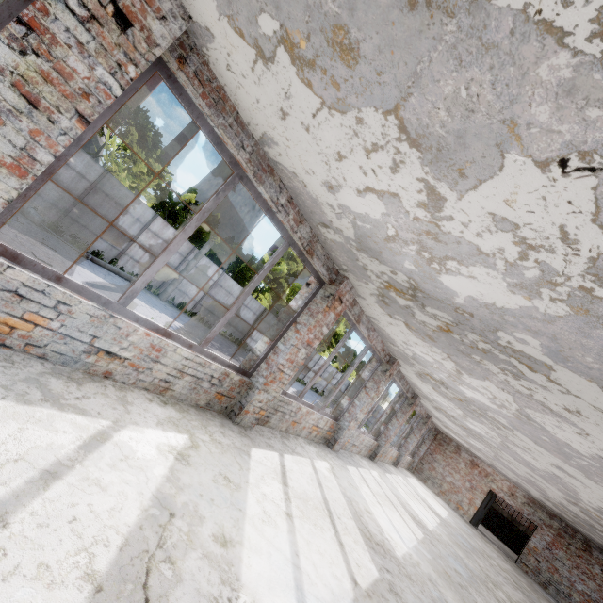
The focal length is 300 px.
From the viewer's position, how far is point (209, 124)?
317 cm

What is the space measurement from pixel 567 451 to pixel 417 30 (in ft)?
22.9

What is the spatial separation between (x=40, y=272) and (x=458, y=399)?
8.66 m

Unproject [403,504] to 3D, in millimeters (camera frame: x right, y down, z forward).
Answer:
(3030, 6019, 8938)

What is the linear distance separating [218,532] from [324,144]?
3.51 metres

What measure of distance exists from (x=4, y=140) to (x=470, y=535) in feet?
59.7

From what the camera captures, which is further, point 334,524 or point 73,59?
point 334,524

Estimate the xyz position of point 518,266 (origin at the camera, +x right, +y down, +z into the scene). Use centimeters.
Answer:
(168, -27, 233)

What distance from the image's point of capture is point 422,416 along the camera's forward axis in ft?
51.9

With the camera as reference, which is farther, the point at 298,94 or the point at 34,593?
the point at 298,94

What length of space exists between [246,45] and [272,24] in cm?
42

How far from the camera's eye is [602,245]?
1.74 metres

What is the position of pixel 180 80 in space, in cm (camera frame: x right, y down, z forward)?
(-113, -205, 280)

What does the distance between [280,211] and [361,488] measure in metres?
6.66

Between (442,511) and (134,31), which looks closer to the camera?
(134,31)

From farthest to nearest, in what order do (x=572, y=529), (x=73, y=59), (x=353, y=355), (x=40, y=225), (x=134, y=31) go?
(x=353, y=355)
(x=572, y=529)
(x=40, y=225)
(x=134, y=31)
(x=73, y=59)

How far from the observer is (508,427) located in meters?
6.77

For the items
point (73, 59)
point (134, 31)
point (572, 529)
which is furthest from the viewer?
point (572, 529)

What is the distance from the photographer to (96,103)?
7.54 feet

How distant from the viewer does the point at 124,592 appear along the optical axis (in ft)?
5.54

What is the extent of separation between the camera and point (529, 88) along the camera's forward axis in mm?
1351

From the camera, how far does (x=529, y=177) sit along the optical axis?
169cm

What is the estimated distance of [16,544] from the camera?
5.03 feet
